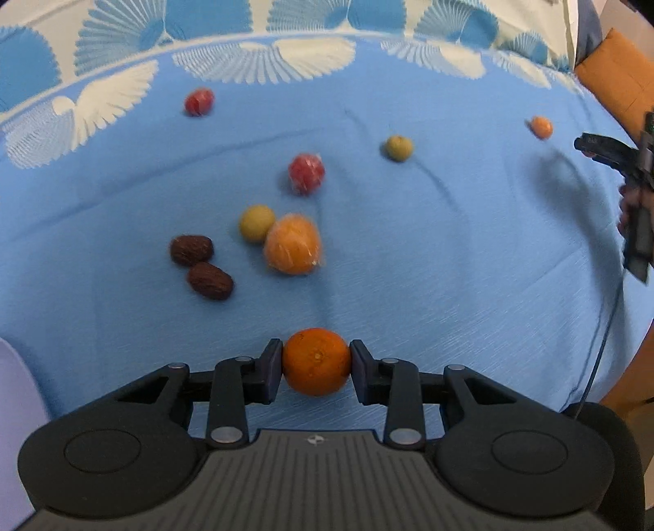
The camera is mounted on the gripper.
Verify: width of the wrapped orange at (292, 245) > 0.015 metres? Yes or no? yes
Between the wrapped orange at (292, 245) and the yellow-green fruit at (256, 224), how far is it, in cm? 3.6 centimetres
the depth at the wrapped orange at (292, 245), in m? 0.172 metres
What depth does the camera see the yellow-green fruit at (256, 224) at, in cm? 19.2 centimetres
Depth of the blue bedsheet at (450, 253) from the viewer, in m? 0.212 metres
